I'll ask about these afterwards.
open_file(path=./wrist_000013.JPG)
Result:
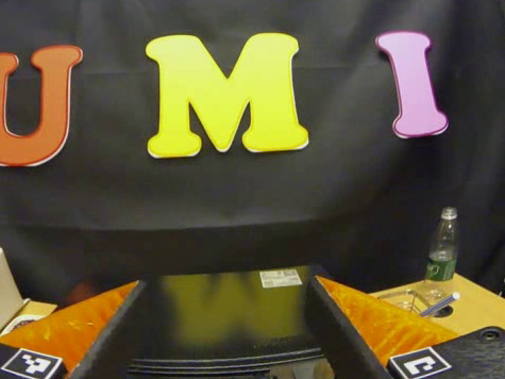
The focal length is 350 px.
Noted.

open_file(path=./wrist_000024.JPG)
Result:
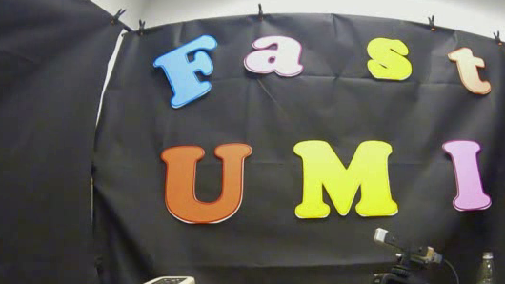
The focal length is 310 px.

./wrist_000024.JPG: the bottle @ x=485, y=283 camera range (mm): 524
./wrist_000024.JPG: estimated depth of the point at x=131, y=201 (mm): 959
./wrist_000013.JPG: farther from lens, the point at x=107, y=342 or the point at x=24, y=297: point at x=24, y=297
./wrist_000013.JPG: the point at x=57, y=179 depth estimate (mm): 611
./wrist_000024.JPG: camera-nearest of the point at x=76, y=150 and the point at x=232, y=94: point at x=76, y=150
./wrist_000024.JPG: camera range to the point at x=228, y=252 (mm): 872
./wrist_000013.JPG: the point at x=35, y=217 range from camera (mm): 615
